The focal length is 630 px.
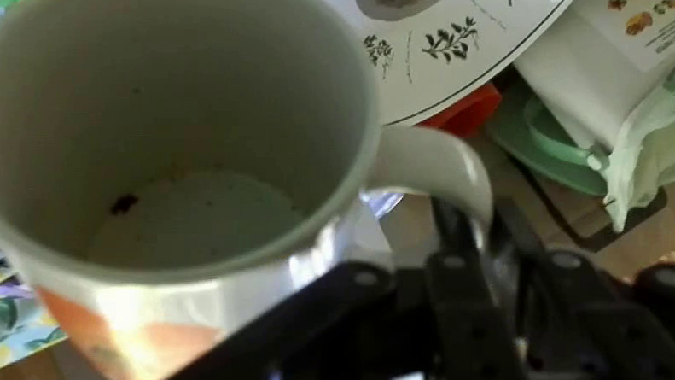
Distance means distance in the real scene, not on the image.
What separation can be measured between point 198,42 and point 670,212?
0.702 meters

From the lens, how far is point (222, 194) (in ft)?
0.663

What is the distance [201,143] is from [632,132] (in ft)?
1.477

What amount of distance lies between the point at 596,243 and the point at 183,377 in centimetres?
71.6

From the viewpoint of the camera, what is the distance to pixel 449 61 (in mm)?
602

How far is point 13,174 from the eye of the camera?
0.479 feet

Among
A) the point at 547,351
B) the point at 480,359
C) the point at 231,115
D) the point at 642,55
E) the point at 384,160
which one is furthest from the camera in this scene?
the point at 642,55

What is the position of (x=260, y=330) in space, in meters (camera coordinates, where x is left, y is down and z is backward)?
(0.013, 0.023, -0.105)

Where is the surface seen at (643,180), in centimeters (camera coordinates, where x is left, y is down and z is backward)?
(-31.0, -1.0, -62.1)

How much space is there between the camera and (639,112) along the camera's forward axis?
51.9 centimetres

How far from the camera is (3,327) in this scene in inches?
25.33

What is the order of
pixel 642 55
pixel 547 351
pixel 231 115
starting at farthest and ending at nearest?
pixel 642 55, pixel 231 115, pixel 547 351

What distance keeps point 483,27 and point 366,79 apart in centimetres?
48.3

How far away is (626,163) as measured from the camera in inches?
22.16

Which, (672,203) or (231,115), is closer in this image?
(231,115)

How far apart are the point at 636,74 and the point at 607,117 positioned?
0.045 metres

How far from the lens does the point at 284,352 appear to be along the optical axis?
0.099m

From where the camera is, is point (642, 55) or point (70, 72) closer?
point (70, 72)

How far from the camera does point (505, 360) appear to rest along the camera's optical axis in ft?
0.296

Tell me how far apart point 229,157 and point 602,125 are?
455 mm

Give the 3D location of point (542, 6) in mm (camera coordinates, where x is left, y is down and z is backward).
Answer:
(-182, -163, -540)

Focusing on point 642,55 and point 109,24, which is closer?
point 109,24

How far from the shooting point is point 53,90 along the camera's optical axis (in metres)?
0.153
